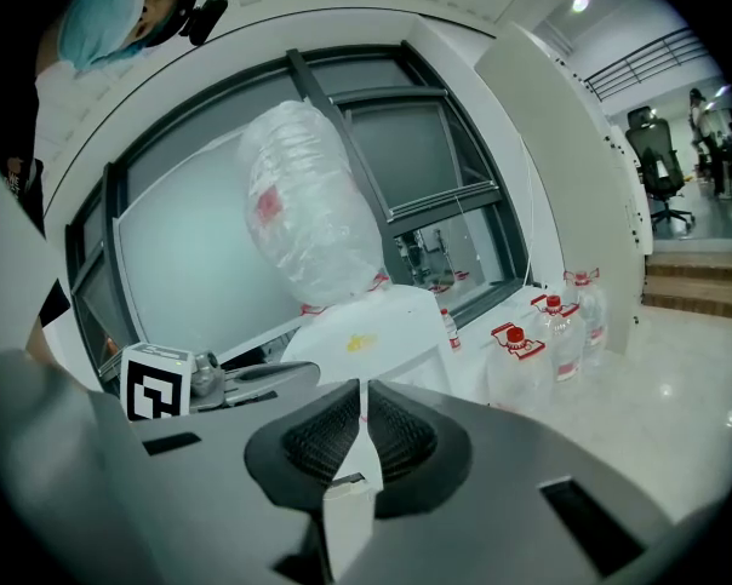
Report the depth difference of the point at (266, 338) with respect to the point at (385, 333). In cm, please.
58.7

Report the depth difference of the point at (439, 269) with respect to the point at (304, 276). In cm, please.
120.5

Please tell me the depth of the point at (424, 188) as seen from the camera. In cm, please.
102.5

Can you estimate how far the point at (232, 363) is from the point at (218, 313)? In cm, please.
30.9

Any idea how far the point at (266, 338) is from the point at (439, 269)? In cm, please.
138.8

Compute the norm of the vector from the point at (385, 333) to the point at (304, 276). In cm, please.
17.1

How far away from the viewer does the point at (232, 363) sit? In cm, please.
89.5

